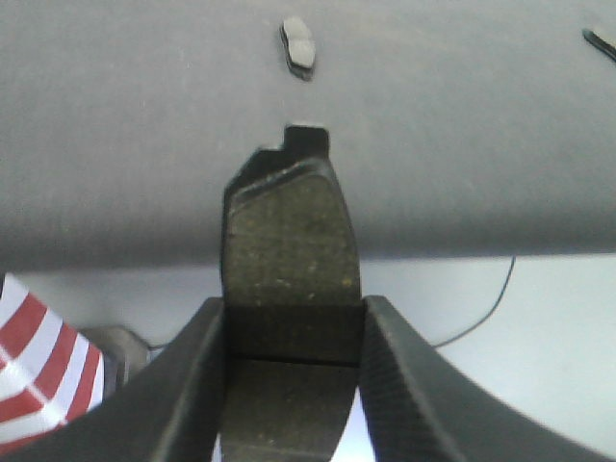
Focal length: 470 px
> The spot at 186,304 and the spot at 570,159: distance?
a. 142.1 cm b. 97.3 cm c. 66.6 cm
b. 97.3 cm
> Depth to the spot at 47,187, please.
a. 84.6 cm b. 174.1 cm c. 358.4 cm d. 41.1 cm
d. 41.1 cm
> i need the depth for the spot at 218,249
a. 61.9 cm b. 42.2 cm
b. 42.2 cm
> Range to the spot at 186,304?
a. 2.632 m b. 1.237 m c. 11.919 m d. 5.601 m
b. 1.237 m
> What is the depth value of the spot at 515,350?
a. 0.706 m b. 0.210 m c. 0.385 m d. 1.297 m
d. 1.297 m
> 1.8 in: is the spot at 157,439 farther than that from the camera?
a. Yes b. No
a. Yes
